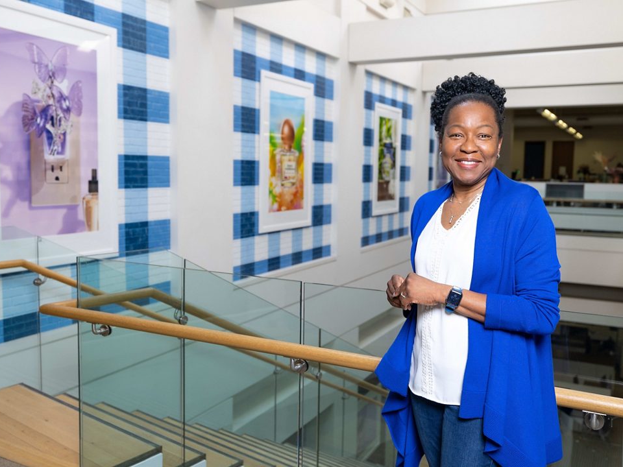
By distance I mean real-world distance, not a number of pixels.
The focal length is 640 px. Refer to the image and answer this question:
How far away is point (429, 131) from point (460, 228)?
11.5 metres

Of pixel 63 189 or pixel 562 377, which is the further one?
pixel 63 189

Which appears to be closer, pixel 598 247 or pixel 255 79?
pixel 255 79

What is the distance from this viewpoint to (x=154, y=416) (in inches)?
116

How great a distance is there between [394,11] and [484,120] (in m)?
10.1

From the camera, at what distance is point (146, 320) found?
9.04ft

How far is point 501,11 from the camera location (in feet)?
26.0

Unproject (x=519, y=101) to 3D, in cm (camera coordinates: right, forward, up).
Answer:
(424, 1299, 269)

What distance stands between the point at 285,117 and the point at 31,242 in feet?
13.4

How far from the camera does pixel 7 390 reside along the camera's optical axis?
157 inches

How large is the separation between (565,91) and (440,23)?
17.9ft

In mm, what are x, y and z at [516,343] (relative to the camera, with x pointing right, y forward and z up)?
(463, 1437, -248)

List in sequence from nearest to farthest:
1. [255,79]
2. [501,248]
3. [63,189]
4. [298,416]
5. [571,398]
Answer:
[501,248] < [571,398] < [298,416] < [63,189] < [255,79]

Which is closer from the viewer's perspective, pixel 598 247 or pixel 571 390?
pixel 571 390

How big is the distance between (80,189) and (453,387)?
4.09 m

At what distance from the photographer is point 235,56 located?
22.0ft

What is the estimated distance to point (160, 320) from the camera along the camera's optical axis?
2805 millimetres

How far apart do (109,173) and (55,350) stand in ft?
4.81

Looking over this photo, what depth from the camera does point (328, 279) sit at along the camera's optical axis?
9125 millimetres

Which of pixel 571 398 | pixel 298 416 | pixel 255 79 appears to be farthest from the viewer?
pixel 255 79

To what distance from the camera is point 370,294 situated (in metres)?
2.46

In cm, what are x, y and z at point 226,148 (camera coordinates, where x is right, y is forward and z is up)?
(-88, 660, 88)

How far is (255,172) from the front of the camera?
7208 millimetres
